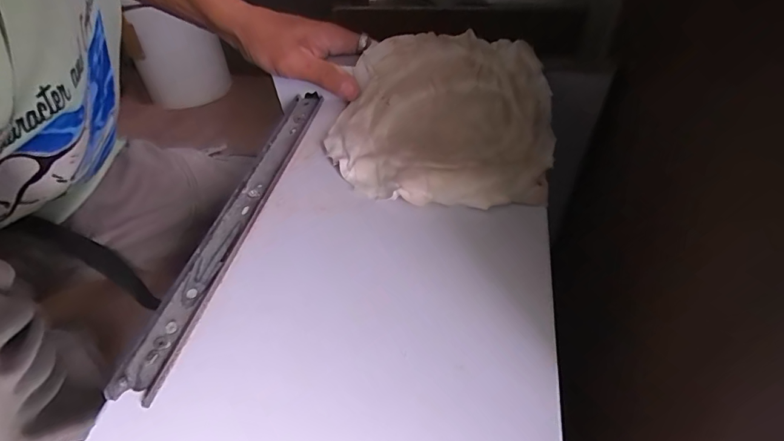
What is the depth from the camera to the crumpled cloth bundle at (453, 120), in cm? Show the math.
Edges: (322, 140), (555, 138)
Actual size parallel to the image plane ≈ 18.1 cm
Size in pixels = sqrt((555 - 322)^2 + (140 - 138)^2) = 233 px
Focal length ≈ 400 px
Distance = focal length * actual size / size in pixels = 400 * 18.1 / 233 = 31.1 cm
